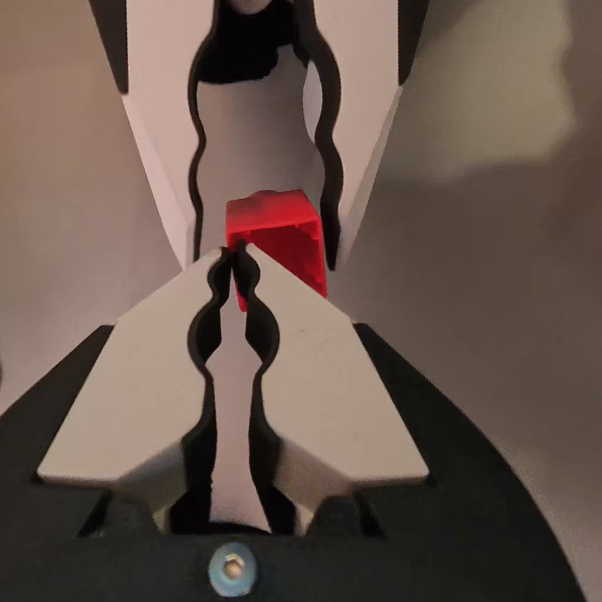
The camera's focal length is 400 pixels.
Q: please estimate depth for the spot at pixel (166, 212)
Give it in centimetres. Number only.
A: 13.3
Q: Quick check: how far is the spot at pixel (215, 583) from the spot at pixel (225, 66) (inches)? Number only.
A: 6.9
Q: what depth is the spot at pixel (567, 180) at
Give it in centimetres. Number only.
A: 25.7
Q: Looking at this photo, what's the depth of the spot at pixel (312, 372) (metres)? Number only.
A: 0.084
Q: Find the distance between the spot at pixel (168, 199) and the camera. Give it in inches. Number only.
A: 5.0
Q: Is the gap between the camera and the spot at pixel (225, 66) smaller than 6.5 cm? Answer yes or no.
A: no
